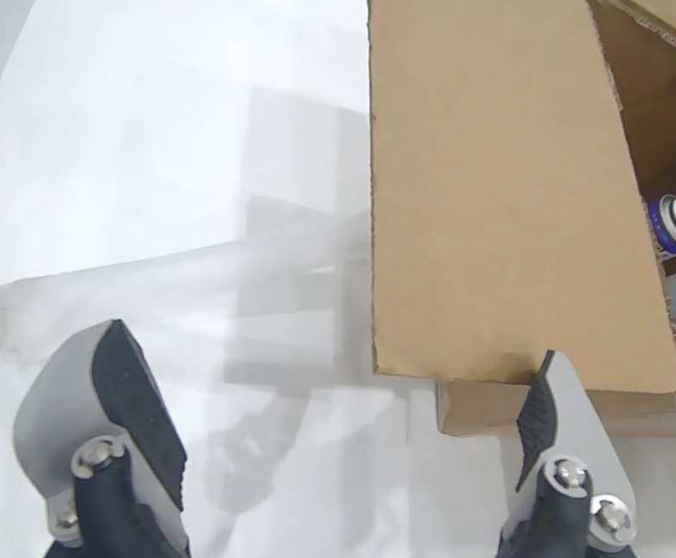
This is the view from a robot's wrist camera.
**Who is nearer to the camera, the spot at pixel <421, 234> or the spot at pixel <3, 545>?
[A] the spot at pixel <421, 234> [B] the spot at pixel <3, 545>**
A

**Who is nearer to the camera, the box near <506, 179> or the spot at pixel <142, 218>?
[A] the box near <506, 179> [B] the spot at pixel <142, 218>**
A

**Who is nearer to the camera, the spot at pixel <420, 85> or the spot at pixel <270, 14>?
[A] the spot at pixel <420, 85> [B] the spot at pixel <270, 14>**
A

**Who is nearer to the camera, the spot at pixel <421, 99> or the spot at pixel <260, 337>?
[A] the spot at pixel <260, 337> [B] the spot at pixel <421, 99>**
B

**how far the spot at pixel <260, 337> from the box near <506, 179>
[A] 25 cm [B] 17 cm**
B

